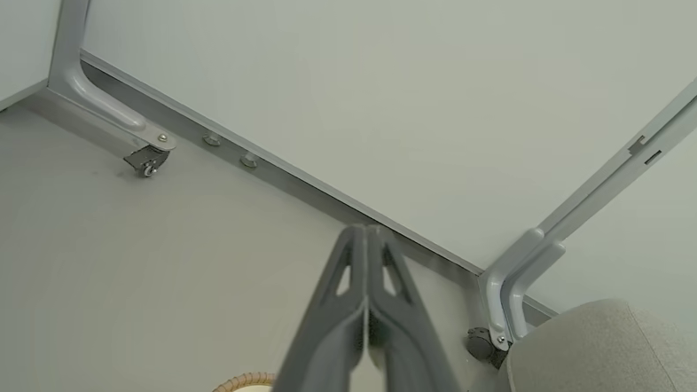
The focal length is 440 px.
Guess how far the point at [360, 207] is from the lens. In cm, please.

I'd say 93.1 cm.

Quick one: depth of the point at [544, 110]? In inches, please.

Approximately 30.7 in.

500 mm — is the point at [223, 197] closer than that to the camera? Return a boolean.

False

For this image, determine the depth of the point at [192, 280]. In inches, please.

I'd say 26.4 in.

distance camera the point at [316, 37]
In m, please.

Its depth is about 0.749 m.

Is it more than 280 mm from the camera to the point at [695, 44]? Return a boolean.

True

